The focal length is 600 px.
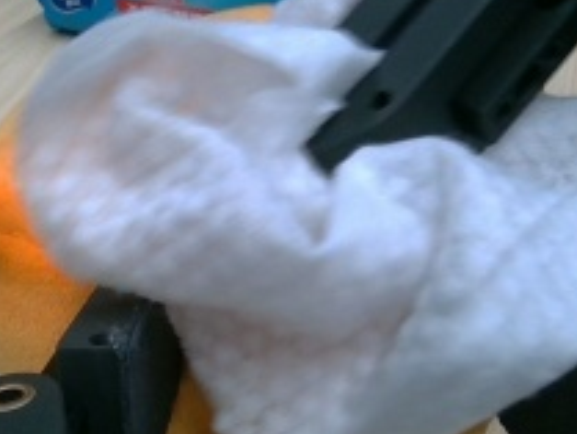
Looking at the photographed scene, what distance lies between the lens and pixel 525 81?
0.276 feet

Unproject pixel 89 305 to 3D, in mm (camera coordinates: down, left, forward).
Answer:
(12, 26, 79)

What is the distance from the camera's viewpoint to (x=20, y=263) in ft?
0.340

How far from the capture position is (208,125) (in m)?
0.076

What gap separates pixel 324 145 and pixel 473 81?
0.023 metres

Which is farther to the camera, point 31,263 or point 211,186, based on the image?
point 31,263

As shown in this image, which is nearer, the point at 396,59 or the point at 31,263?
the point at 396,59

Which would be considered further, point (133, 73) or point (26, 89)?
point (26, 89)

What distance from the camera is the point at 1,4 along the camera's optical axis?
0.402m

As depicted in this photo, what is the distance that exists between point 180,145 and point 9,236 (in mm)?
51

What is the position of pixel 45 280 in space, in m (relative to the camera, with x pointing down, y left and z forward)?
(0.011, 0.040, 0.098)

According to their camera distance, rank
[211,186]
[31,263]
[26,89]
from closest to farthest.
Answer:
[211,186], [31,263], [26,89]

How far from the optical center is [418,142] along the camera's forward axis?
7.9 cm

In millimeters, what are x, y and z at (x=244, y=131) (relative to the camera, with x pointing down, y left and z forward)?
(-11, 6, 76)

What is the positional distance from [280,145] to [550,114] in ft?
0.131

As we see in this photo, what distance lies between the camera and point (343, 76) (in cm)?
7.7

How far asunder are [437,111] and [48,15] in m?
0.331

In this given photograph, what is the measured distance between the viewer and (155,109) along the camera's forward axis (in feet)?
0.246

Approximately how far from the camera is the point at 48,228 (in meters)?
0.076

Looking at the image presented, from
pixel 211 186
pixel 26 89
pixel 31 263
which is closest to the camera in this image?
pixel 211 186

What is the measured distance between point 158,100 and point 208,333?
0.033 m

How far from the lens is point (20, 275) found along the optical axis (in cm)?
10.2

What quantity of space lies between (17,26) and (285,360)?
36.6 centimetres
